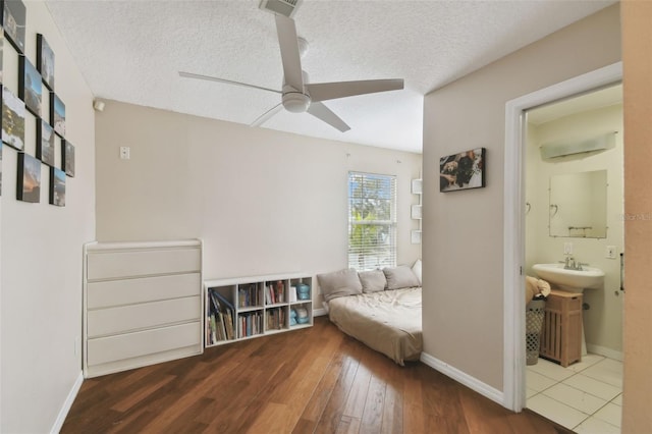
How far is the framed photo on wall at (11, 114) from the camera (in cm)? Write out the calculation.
Edges: (0, 85), (23, 150)
True size ≈ 29.1 cm
Apparent size = √((23 - 0)² + (150 - 85)²) = 69 px
Focal length ≈ 300 px
Distance = focal length · true size / apparent size = 300 · 29.1 / 69 = 126.5 cm
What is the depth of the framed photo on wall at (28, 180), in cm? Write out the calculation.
Edges: (29, 154), (28, 202)
True size ≈ 22.1 cm
Apparent size = √((29 - 28)² + (202 - 154)²) = 48 px
Distance = focal length · true size / apparent size = 300 · 22.1 / 48 = 138.1 cm
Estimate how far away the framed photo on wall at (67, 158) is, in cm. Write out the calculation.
Edges: (68, 140), (68, 176)
True size ≈ 23.0 cm
Apparent size = 176 - 140 = 36 px
Distance = focal length · true size / apparent size = 300 · 23.0 / 36 = 191.7 cm
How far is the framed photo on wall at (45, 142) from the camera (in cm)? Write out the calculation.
Edges: (45, 122), (45, 164)
True size ≈ 22.2 cm
Apparent size = 164 - 122 = 42 px
Distance = focal length · true size / apparent size = 300 · 22.2 / 42 = 158.6 cm
